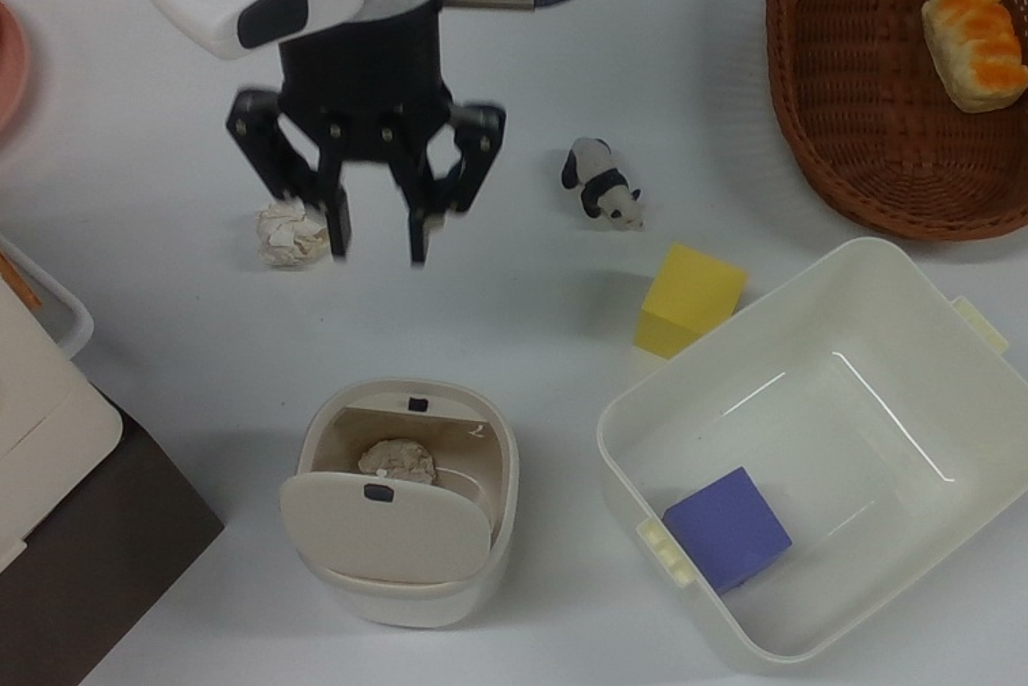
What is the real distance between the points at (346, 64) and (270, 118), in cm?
8.6
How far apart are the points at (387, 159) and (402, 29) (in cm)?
8.8
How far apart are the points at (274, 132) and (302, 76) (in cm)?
6.9
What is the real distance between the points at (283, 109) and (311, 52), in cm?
6.5
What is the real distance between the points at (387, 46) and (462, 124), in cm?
7.5
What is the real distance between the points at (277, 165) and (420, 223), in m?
0.080
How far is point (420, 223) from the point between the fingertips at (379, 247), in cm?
4.1
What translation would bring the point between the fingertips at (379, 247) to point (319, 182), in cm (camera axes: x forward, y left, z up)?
-5.1, 2.4, 3.1
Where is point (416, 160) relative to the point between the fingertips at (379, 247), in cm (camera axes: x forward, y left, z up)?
-5.2, -2.6, 4.3
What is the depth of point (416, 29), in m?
0.539
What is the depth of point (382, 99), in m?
0.553
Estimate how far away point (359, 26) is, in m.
0.530
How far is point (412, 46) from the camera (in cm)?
54.3
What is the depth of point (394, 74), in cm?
54.6
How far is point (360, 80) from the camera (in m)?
0.543
